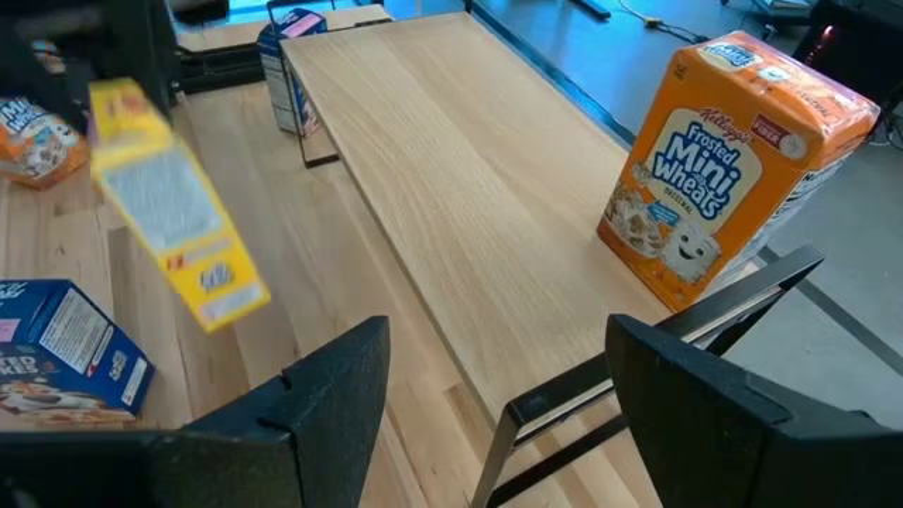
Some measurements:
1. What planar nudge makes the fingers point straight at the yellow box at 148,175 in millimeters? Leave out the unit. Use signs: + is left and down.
(161, -14)
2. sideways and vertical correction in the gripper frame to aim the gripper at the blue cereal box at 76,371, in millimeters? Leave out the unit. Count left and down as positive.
(245, 108)
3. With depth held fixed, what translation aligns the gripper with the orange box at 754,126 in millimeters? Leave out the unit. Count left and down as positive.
(-108, -40)
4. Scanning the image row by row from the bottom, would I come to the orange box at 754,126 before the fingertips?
no
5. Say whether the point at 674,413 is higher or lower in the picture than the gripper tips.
lower
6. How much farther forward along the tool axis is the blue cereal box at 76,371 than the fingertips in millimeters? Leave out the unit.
136
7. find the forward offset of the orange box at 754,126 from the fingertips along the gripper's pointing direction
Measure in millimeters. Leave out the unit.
93
